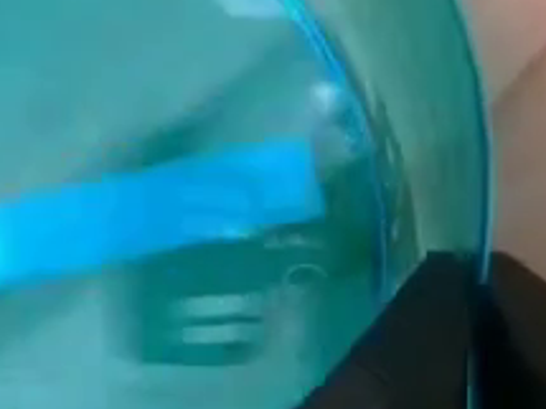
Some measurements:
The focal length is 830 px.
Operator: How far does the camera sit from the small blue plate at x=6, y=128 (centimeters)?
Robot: Approximately 12.2 centimeters.
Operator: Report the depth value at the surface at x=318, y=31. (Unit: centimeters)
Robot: The depth is 10.6 centimeters.
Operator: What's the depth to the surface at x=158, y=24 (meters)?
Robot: The depth is 0.113 meters.
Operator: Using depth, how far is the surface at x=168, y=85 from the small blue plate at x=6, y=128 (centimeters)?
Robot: 2.5 centimeters or so.
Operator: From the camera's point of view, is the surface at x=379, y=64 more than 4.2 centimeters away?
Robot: Yes
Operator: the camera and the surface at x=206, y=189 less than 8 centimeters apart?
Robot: No
